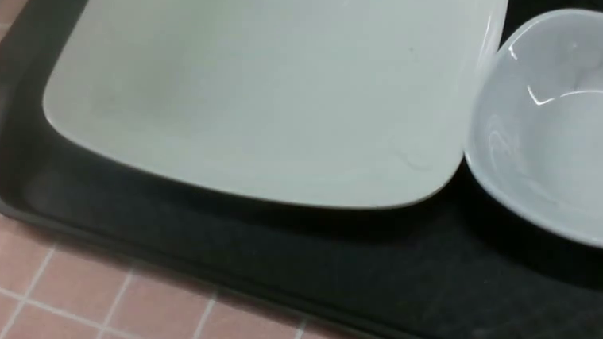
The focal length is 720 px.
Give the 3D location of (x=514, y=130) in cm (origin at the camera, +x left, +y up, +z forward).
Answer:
(-11.5, 2.1, 39.3)

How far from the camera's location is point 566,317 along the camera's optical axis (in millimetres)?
344

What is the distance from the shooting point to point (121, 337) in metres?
0.364

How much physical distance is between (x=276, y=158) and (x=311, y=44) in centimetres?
8.0

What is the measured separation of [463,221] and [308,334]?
0.099m

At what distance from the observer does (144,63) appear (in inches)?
17.02

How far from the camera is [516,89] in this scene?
1.310 ft

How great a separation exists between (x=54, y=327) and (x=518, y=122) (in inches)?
10.59

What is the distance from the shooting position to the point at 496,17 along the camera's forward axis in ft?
1.373

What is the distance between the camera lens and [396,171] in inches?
15.34

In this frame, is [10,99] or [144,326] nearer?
[144,326]

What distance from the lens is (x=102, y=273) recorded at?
38.1cm

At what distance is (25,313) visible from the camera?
14.73 inches

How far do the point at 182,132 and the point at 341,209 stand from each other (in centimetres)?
10.4

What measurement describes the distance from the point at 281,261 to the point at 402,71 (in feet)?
0.437

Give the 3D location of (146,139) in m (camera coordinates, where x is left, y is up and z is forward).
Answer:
(0.089, 0.017, 0.412)

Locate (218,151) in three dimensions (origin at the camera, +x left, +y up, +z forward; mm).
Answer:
(46, 10, 405)

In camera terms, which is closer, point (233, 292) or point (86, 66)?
point (233, 292)

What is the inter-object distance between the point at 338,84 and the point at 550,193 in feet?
0.431

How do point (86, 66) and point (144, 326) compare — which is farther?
point (86, 66)

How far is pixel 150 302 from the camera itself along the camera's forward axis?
37.1 centimetres
